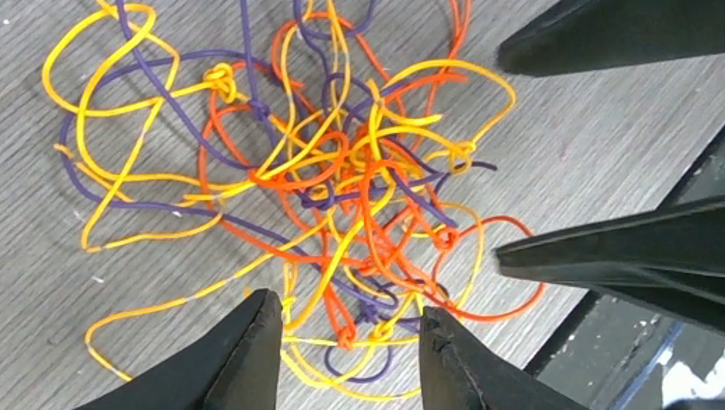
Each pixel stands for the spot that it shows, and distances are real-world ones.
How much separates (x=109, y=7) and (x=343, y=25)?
0.275 ft

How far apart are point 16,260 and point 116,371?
0.051 metres

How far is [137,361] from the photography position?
0.704 ft

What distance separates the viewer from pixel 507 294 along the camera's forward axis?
28.8 centimetres

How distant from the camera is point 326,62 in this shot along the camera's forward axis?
0.233 m

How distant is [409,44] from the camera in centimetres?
25.0

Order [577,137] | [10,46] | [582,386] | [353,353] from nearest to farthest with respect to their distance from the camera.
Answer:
[10,46], [353,353], [577,137], [582,386]

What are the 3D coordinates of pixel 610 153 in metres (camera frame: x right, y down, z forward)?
(0.126, -0.026, 0.308)

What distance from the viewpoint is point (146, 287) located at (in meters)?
0.213

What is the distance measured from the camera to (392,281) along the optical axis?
0.810ft

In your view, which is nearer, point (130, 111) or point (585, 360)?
point (130, 111)

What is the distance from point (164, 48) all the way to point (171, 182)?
46mm

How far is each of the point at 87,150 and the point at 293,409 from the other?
0.418 ft

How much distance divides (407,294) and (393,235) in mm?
26

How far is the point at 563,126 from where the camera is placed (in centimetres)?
29.2

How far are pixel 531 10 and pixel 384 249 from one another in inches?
5.04

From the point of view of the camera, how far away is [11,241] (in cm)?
19.3

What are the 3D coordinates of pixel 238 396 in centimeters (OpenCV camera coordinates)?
(-1.9, 2.9, 9.1)

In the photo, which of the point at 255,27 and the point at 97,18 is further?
the point at 255,27

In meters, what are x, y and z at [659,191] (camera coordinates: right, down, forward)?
(0.161, -0.007, 0.328)

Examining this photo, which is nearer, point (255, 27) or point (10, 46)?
point (10, 46)

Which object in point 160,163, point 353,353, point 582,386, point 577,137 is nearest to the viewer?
point 160,163

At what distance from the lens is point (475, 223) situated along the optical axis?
27.5cm
